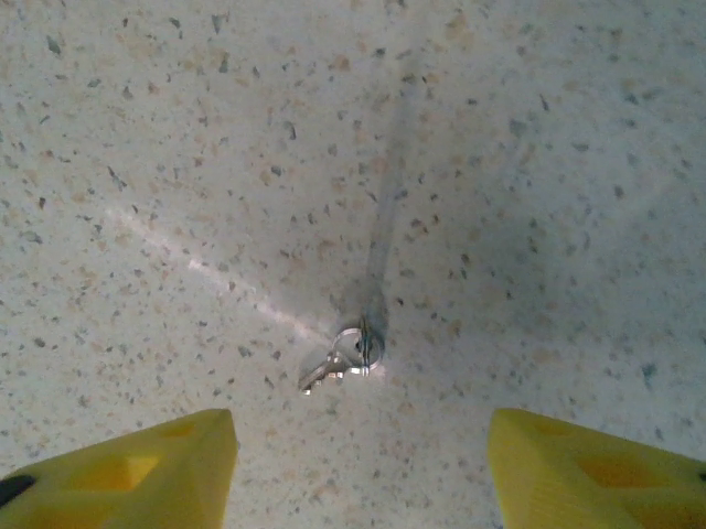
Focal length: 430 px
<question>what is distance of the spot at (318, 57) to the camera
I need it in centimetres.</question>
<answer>9.9</answer>
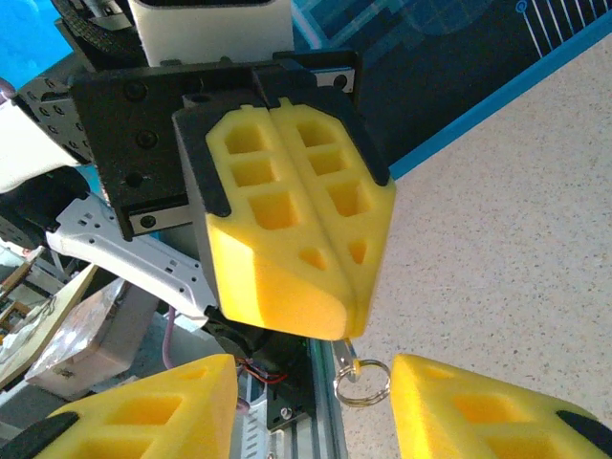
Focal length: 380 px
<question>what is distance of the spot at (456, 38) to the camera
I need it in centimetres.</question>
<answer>61.8</answer>
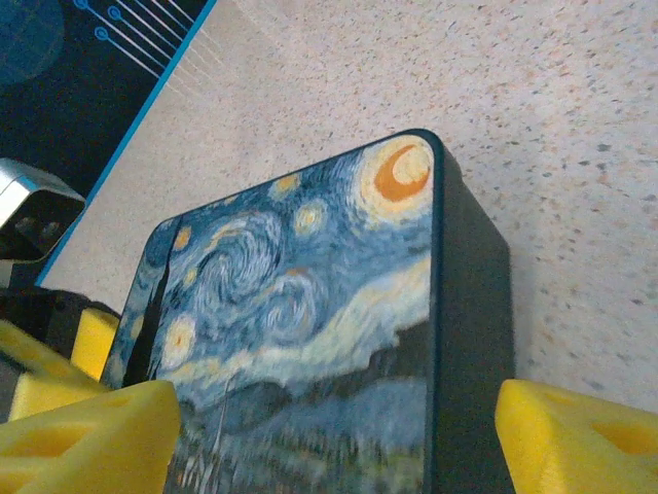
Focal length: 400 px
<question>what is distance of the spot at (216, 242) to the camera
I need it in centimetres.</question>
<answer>17.6</answer>
